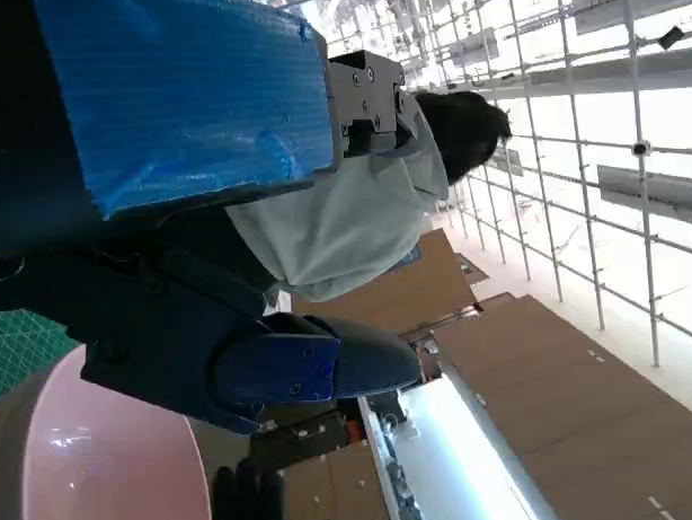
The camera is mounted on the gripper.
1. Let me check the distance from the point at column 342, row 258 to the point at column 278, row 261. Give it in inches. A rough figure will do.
Approx. 5 inches.
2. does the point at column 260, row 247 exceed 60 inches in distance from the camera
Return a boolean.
False
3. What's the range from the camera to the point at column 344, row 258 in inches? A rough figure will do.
Approx. 32 inches.
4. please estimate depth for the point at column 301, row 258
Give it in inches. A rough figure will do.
Approx. 32 inches.
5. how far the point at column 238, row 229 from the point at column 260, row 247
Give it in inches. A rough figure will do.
Approx. 2 inches.
